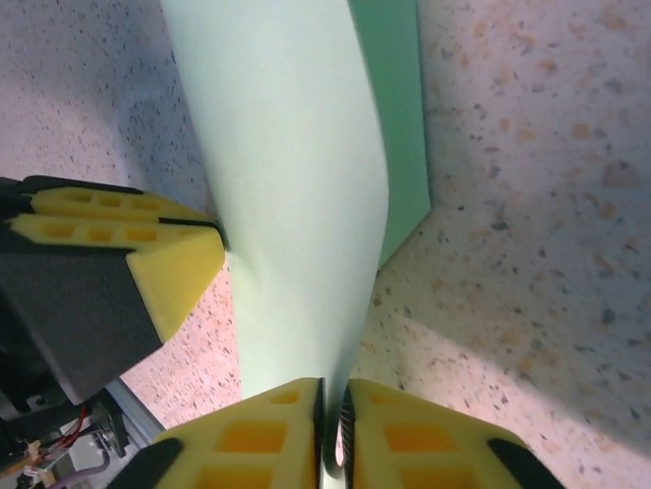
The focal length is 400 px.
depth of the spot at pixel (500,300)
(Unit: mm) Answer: Roughly 90 millimeters from the viewpoint.
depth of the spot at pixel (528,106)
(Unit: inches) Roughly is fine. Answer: Around 3 inches.
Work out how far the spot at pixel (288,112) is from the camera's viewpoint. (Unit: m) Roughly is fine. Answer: Close to 0.11 meters.
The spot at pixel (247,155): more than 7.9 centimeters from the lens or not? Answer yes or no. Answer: yes
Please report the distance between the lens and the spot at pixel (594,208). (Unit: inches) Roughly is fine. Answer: Around 3 inches.
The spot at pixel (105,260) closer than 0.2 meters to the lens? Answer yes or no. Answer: yes
